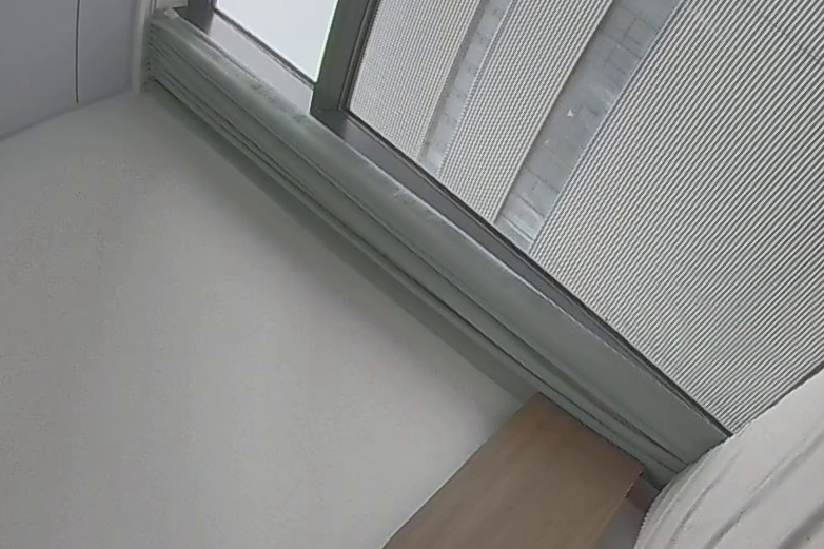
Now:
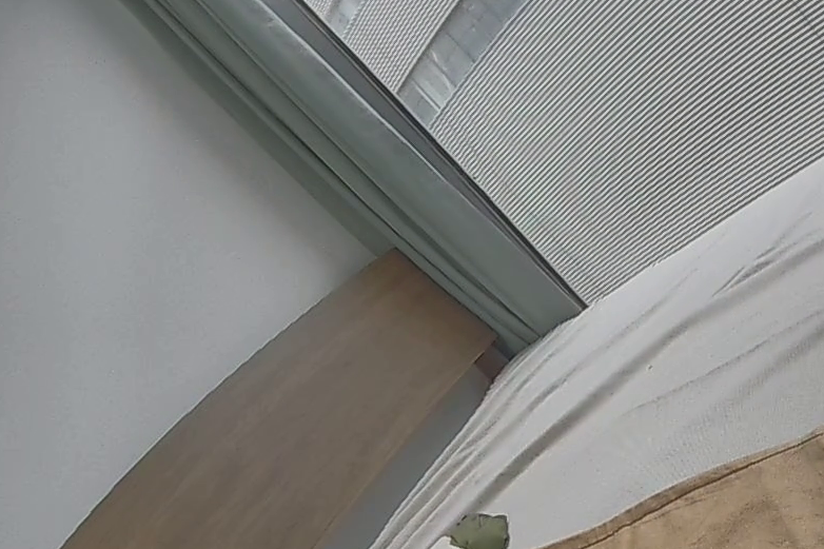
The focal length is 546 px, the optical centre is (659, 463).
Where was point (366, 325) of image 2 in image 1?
[521, 469]
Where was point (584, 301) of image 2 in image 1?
[727, 428]
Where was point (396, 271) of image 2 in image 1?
[543, 414]
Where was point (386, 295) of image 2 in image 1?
[536, 439]
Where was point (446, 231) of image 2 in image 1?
[589, 374]
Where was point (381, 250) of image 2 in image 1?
[527, 396]
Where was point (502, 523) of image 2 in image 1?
out of view
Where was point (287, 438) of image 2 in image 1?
out of view
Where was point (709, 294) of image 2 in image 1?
out of view
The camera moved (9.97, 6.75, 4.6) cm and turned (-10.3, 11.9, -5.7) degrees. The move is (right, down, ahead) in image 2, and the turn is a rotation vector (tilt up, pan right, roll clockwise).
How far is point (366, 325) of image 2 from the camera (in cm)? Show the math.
Match in image 1: (521, 469)
Lens distortion: too large to triangulate
Depth: about 124.5 cm
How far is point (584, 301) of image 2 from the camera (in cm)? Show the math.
Match in image 1: (727, 428)
Lens distortion: small
Corrected for the turn = (727, 428) rotated by (10.3, -11.9, 5.7) degrees = (622, 329)
Parallax in x = 622 - 584 = 38 px
Pixels from centre = 622 - 659 = -37 px
Depth = (focal length * move right - pixels from centre * move ahead) / parallax = (546 * 9.97 - (-37) * 4.6) / 38 = (5443.62 - (-170.2)) / 38 = 5613.82 / 38 = 147.7 cm
